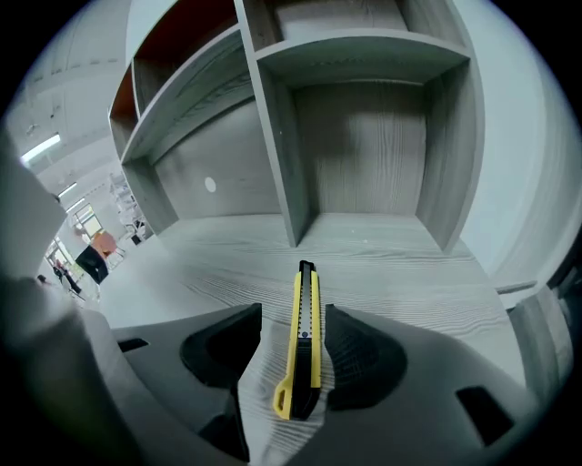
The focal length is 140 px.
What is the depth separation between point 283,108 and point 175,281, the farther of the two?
2.0 inches
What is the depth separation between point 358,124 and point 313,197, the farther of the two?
4.3 inches
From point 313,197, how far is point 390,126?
8.1 inches
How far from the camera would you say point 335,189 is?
10.7 inches
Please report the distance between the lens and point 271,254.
8.5 inches
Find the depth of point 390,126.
6.6 inches
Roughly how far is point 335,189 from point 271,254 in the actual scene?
7.3 inches
